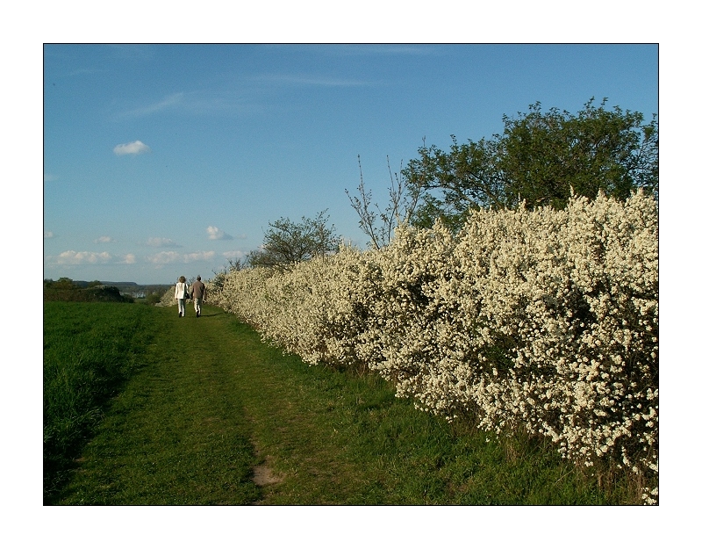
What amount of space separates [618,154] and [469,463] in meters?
19.8

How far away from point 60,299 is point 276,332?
20.8 ft

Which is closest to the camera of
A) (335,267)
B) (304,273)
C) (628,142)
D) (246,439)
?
(246,439)

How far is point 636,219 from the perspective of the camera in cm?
575

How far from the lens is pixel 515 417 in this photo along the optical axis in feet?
19.0

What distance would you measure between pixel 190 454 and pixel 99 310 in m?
20.9

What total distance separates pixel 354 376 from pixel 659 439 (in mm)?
6844

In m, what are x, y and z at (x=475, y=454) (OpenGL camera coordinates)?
(1.48, -2.14, -6.35)

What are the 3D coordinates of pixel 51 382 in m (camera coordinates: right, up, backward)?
(-5.68, -2.05, -10.12)

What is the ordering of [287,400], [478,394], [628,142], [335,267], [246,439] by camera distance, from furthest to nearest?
[628,142]
[335,267]
[287,400]
[246,439]
[478,394]

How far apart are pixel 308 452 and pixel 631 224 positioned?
4880mm

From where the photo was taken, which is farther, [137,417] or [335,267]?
[335,267]

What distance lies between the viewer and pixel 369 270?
9.00m

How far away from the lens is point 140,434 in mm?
8055

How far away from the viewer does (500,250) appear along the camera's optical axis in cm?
670

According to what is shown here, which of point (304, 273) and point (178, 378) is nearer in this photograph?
point (178, 378)

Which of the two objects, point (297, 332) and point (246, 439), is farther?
point (297, 332)

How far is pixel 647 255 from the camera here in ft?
15.7

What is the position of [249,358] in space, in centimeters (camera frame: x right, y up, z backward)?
(-280, -232, -1473)

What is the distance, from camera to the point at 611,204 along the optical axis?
632cm

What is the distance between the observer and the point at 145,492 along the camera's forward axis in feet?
19.6

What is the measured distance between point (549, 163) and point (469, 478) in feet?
60.3

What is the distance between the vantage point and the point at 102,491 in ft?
19.6
